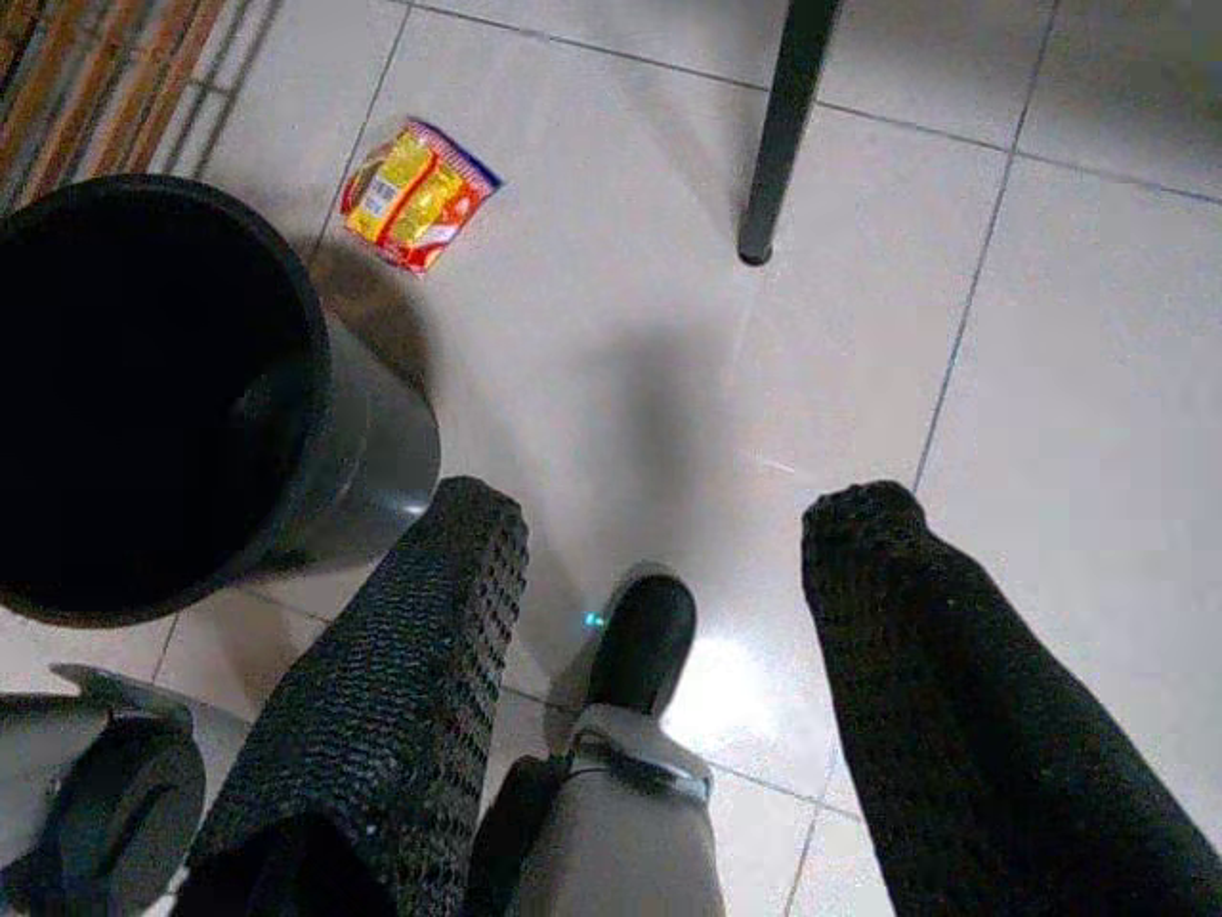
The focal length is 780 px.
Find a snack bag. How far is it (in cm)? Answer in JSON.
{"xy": [417, 190], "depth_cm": 67.4}
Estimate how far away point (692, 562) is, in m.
0.637
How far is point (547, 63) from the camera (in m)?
0.702
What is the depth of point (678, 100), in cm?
68.3
